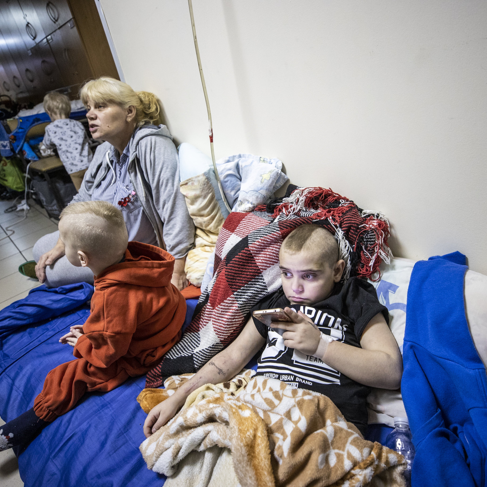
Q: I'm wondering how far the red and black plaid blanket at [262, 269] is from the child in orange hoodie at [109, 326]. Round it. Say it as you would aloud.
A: thirty-five centimetres
